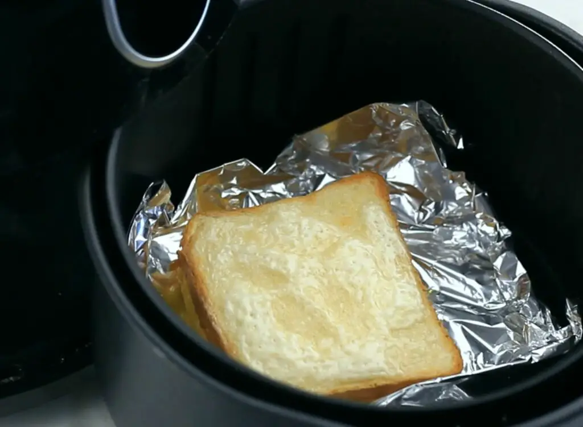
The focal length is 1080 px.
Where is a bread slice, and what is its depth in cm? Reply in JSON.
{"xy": [319, 291], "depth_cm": 51.2}
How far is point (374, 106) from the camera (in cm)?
59.0
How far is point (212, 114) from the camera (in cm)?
54.9
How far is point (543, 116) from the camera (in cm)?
54.5
